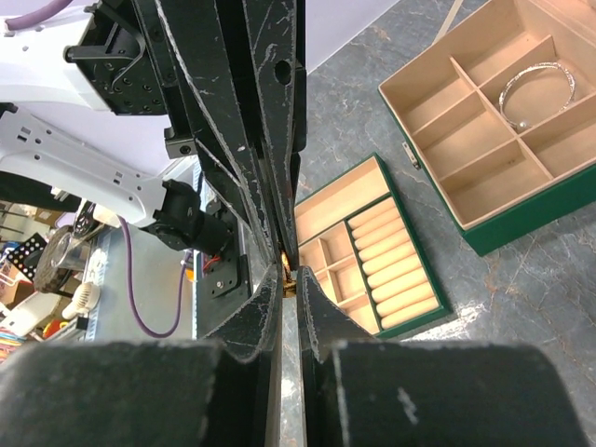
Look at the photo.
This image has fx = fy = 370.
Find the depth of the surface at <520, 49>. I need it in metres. 0.405
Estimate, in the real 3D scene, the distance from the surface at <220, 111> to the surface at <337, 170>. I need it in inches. 15.5
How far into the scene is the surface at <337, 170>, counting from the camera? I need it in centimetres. 52.3
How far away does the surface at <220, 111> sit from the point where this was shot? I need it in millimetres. 142
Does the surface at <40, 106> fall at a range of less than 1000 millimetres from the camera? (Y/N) Y
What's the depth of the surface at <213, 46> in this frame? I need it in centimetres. 13.5
